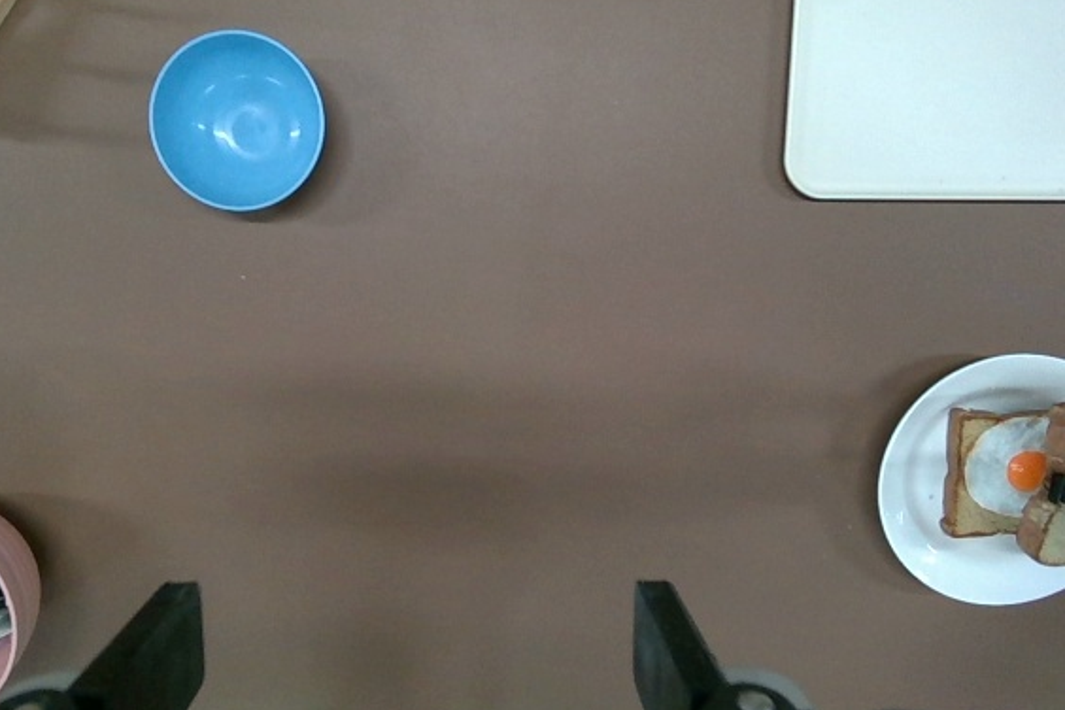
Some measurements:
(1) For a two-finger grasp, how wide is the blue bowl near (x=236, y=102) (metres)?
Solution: It's about 0.132 m across.
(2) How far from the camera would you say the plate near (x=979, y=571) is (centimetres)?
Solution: Roughly 63.7 cm.
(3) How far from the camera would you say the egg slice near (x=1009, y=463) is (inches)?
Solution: I'd say 24.1 in.
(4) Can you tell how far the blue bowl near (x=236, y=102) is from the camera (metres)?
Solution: Depth: 0.589 m.
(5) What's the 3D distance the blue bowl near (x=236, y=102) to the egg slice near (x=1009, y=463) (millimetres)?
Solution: Best guess: 709 mm.
